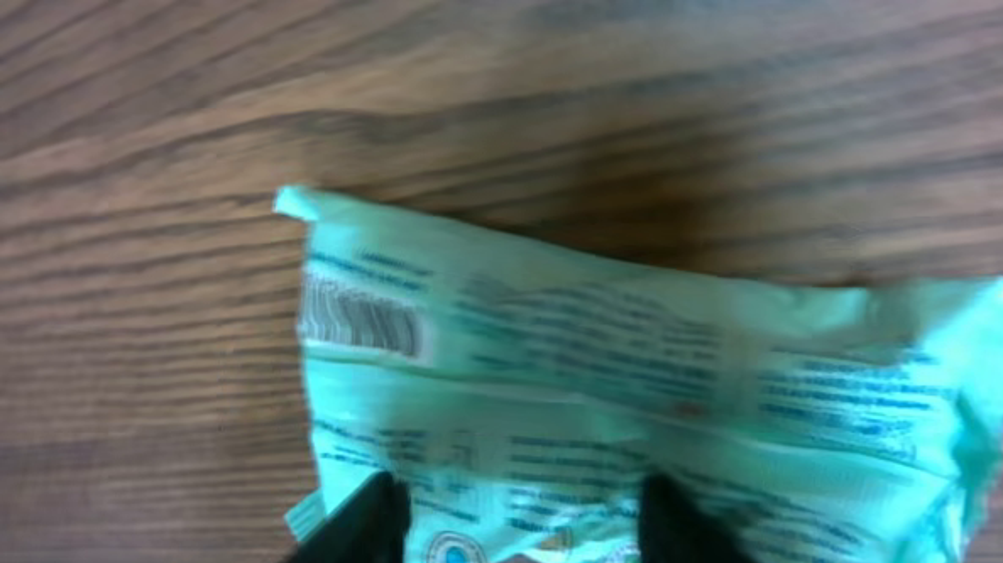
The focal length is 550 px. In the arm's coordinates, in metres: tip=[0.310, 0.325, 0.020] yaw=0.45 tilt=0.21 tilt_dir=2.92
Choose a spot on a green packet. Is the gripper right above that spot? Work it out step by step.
Green packet: pixel (535, 371)
Going straight down, the gripper lands at: (542, 477)
Error right in the picture ≈ -0.003 m
Error up in the picture ≈ 0.017 m
Picture right, in the arm's axes = (cos(yaw), sin(yaw)) = (cos(0.45), sin(0.45)) = (0.900, 0.435)
Picture up, in the arm's axes = (-sin(yaw), cos(yaw)) = (-0.435, 0.900)
Move = error right × picture right + error up × picture up = -0.003 × (0.900, 0.435) + 0.017 × (-0.435, 0.900) = (-0.010, 0.014) m
Target = tip + move = (0.310, 0.325) + (-0.010, 0.014) = (0.300, 0.339) m
Distance to move = √((-0.010)² + 0.014²) = 0.017 m
Lined up (within 0.02 m)? 0.017 < 0.02, so yes
